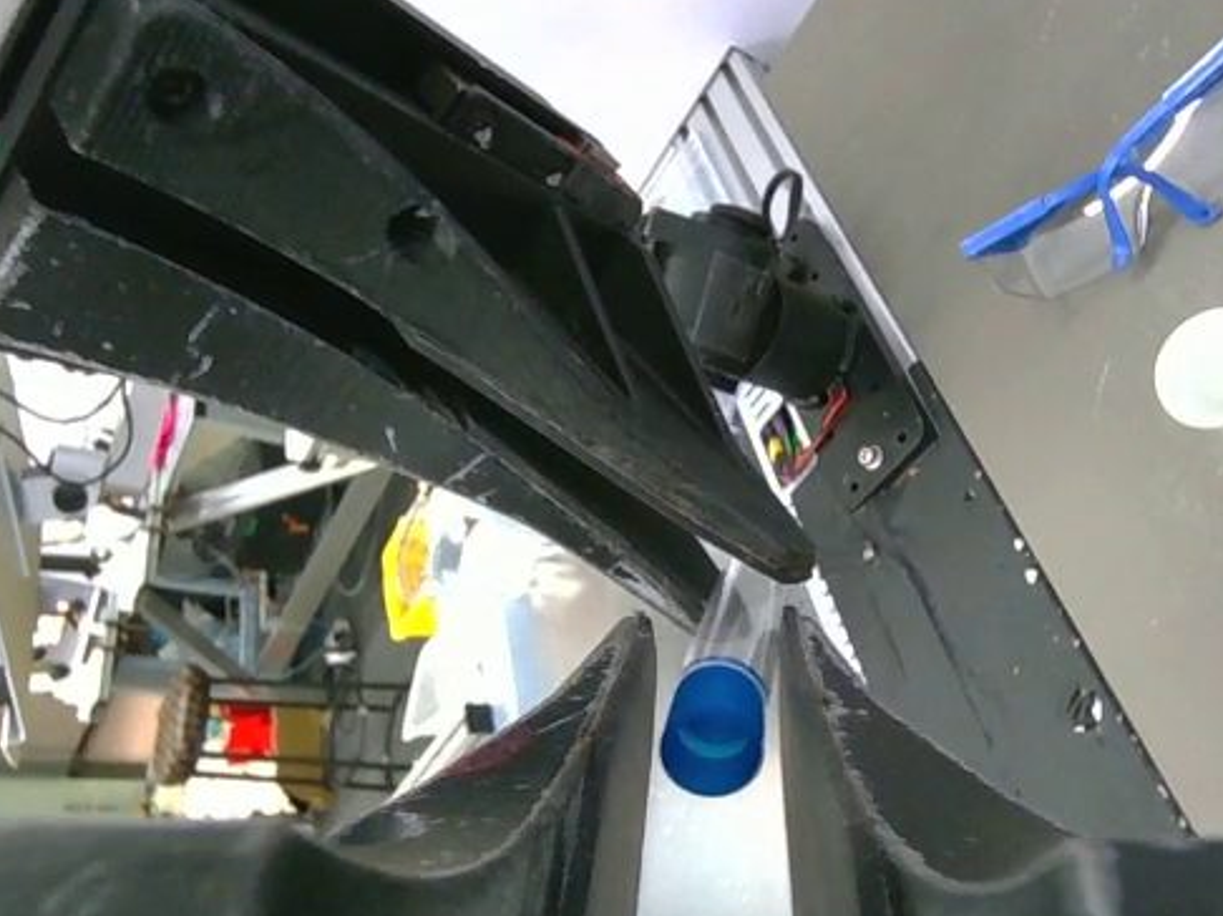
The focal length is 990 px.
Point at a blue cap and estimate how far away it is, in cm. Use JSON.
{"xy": [710, 748], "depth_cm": 12.1}
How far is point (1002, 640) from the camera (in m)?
0.457
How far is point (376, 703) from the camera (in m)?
3.187
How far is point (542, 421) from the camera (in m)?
0.153
